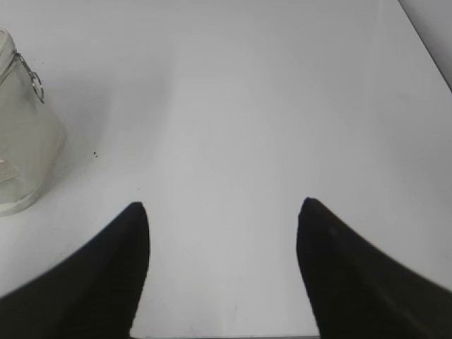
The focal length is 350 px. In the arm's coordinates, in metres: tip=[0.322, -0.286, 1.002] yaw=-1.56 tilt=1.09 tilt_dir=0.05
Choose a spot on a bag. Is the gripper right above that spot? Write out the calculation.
Bag: pixel (21, 141)
Spot straight below the gripper: below the picture
Gap right in the picture ≈ -0.205 m
Gap up in the picture ≈ 0.172 m
Picture right, in the arm's axes = (cos(yaw), sin(yaw)) = (cos(-1.56), sin(-1.56)) = (0.011, -1.000)
Picture up, in the arm's axes = (-sin(yaw), cos(yaw)) = (1.000, 0.011)
Move = gap right · picture right + gap up · picture up = -0.205 · (0.011, -1.000) + 0.172 · (1.000, 0.011) = (0.170, 0.207) m
Target = tip + move = (0.322, -0.286) + (0.170, 0.207) = (0.492, -0.079) m
Distance to move = √(0.170² + 0.207²) = 0.268 m
Lined up (within 0.02 m)? 0.268 ≥ 0.02, so no
